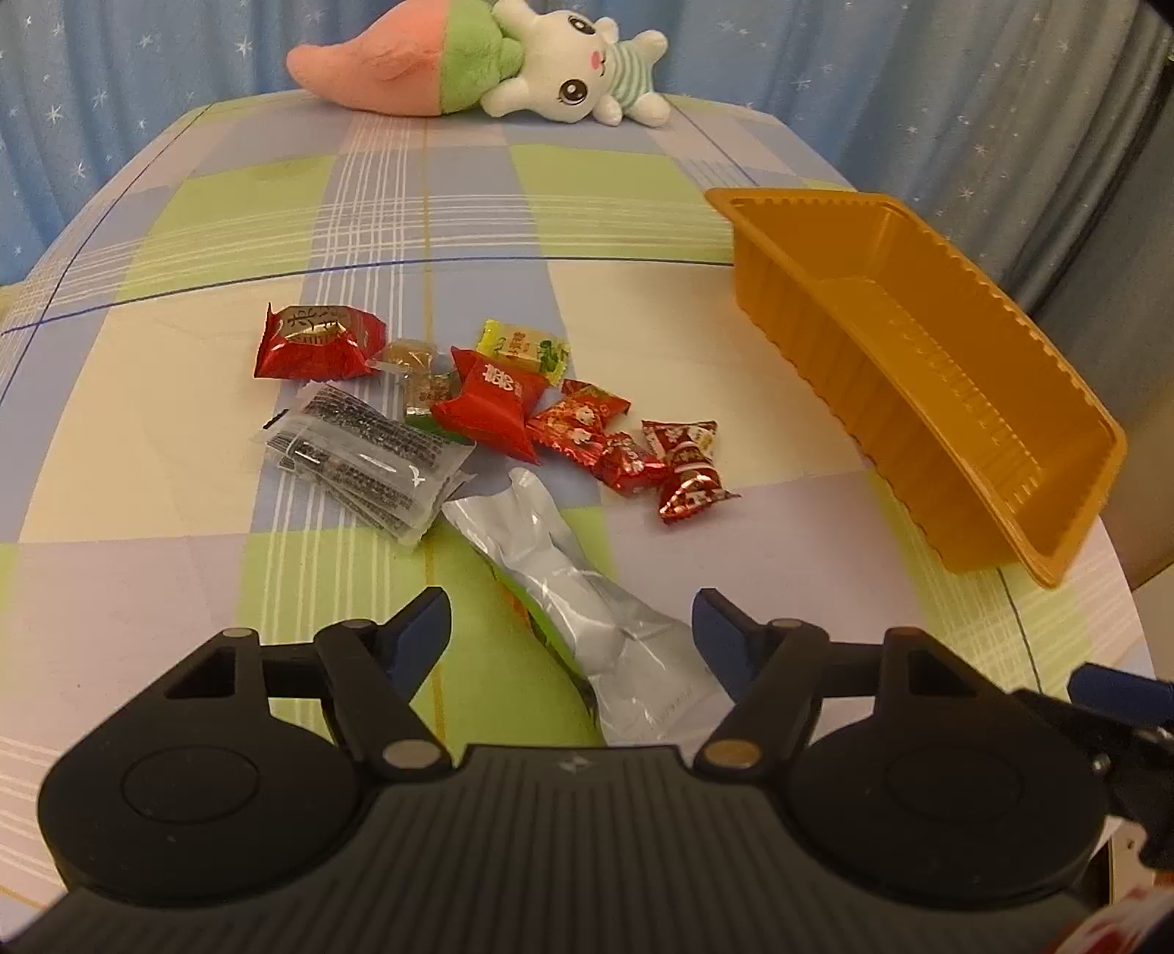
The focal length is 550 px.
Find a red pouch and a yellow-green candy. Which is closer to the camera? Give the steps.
Red pouch: pixel (316, 340), depth ≈ 22.2 cm
Yellow-green candy: pixel (523, 348), depth ≈ 25.6 cm
Compare the depths: 22.2 < 25.6
Closer: red pouch
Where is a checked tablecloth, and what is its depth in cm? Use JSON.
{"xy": [147, 514], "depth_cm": 18.8}
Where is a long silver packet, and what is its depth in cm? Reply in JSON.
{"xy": [579, 616], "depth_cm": 17.5}
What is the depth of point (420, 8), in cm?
34.7
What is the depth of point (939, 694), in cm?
7.1
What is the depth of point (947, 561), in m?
0.23
